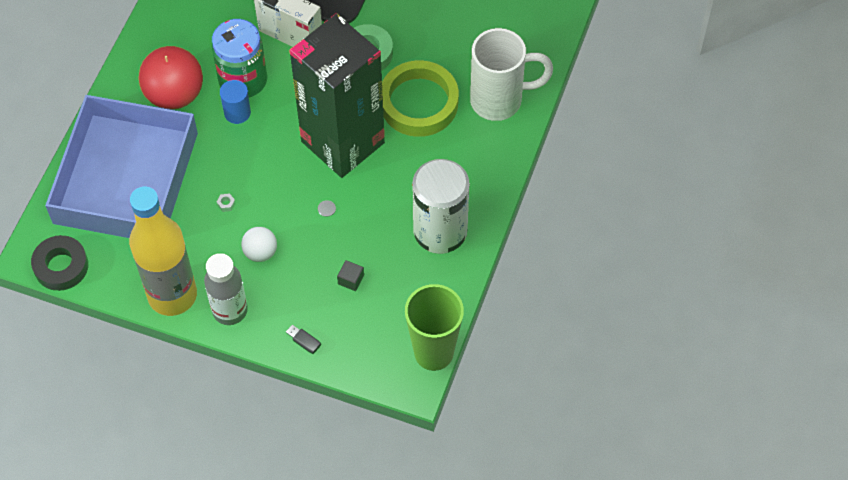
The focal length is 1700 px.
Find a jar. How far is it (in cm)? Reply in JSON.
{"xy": [239, 55], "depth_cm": 209.2}
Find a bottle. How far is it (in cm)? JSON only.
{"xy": [225, 290], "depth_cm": 195.0}
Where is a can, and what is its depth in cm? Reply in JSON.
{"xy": [440, 206], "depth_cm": 196.4}
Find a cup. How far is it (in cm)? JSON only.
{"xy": [434, 318], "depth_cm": 197.9}
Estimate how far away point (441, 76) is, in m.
2.163
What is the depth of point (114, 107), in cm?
213.2
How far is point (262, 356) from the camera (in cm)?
200.5
